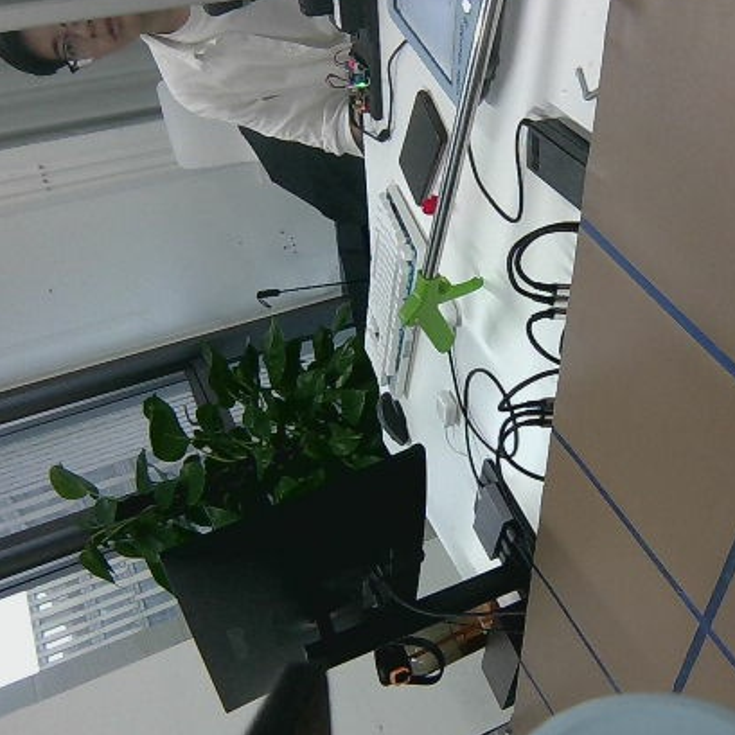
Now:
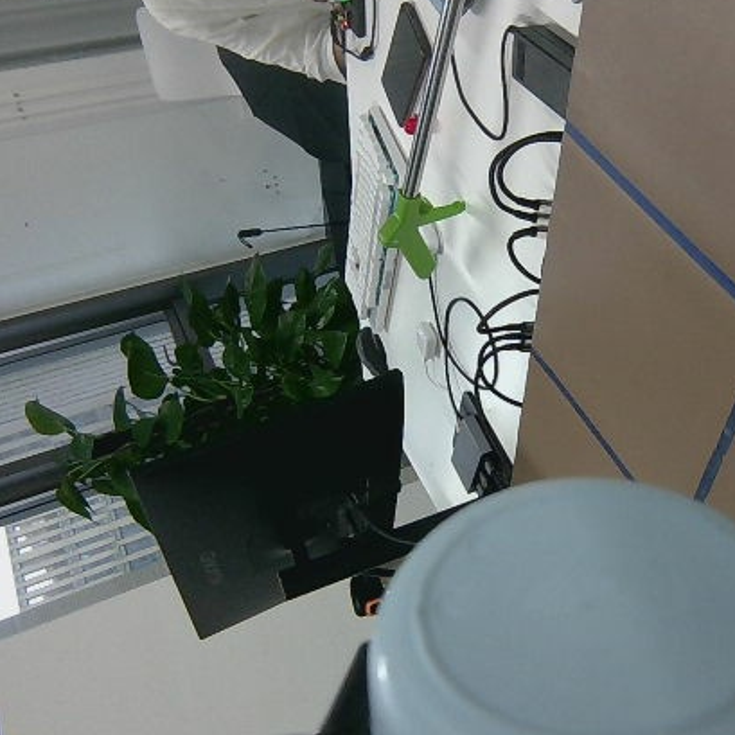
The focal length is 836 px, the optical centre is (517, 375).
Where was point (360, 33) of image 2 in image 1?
[377, 116]
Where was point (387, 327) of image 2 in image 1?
[407, 394]
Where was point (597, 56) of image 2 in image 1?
[611, 161]
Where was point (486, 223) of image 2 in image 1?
[503, 299]
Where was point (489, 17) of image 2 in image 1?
[503, 108]
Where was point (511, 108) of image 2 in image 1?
[526, 195]
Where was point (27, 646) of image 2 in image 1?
[51, 713]
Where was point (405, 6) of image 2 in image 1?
[421, 94]
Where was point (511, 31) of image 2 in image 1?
[525, 124]
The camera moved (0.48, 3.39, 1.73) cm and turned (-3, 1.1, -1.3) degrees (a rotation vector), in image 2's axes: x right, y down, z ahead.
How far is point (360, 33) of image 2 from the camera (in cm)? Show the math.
In image 1: (377, 116)
Lens distortion: small
Corrected for the turn = (377, 116) rotated by (3, -1.1, 1.3) degrees = (364, 63)
Parallax in y = 63 − 33 = 30 px
Pixels from centre = 63 − 375 = -312 px
Depth = (focal length × move down − pixels from centre × move ahead) / parallax = (836 × 3.39 − (-312) × 1.73) / 30 = (2834.04 − (-539.76)) / 30 = 3373.8 / 30 = 112.5 cm
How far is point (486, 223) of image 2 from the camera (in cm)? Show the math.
In image 1: (503, 299)
Lens distortion: small
Corrected for the turn = (503, 299) rotated by (3, -1.1, 1.3) degrees = (489, 254)
Parallax in y = 254 − 223 = 31 px
Pixels from centre = 254 − 375 = -121 px
Depth = (focal length × move down − pixels from centre × move ahead) / parallax = (836 × 3.39 − (-121) × 1.73) / 31 = (2834.04 − (-209.33)) / 31 = 3043.37 / 31 = 98.2 cm
